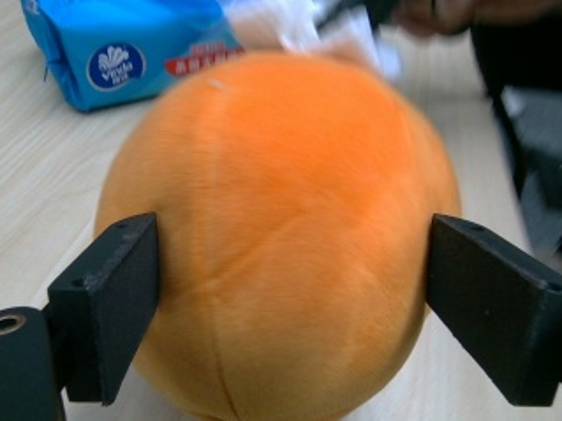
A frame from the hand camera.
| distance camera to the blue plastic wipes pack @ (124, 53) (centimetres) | 23.3 |
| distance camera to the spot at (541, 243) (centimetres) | 108.0 |
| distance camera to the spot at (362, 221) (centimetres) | 8.5 |
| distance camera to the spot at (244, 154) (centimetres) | 8.3 |
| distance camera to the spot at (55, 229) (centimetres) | 18.9 |
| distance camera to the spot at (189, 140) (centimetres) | 8.5 |
